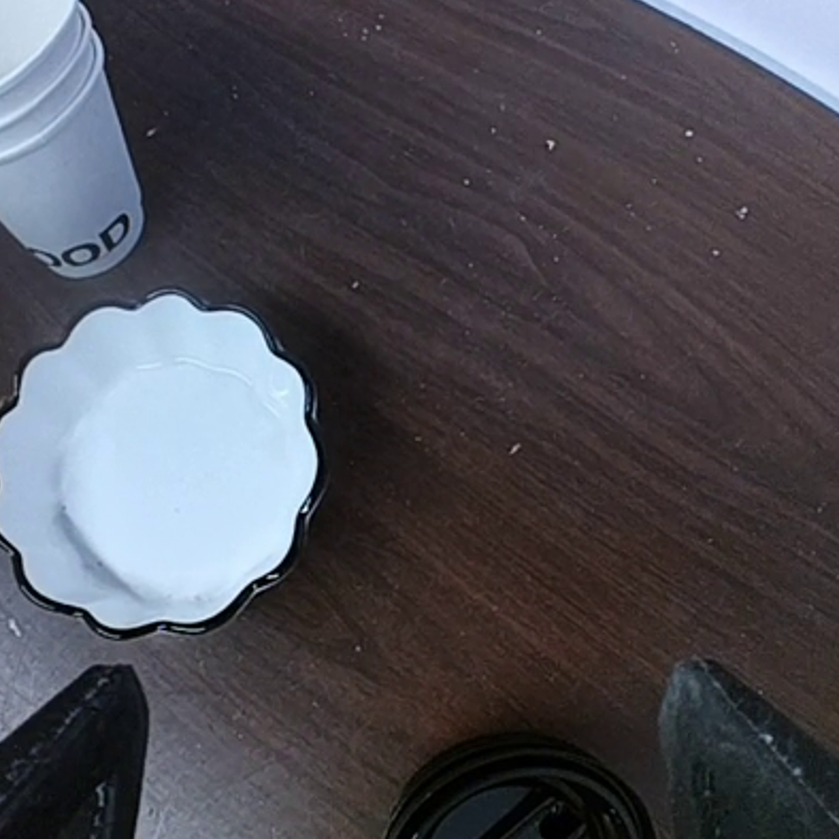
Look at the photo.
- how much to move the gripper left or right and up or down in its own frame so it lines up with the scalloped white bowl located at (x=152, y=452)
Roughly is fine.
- Left 10 centimeters, down 8 centimeters
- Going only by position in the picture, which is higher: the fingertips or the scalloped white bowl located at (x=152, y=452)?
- The scalloped white bowl located at (x=152, y=452)
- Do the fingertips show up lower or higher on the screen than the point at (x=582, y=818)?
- Higher
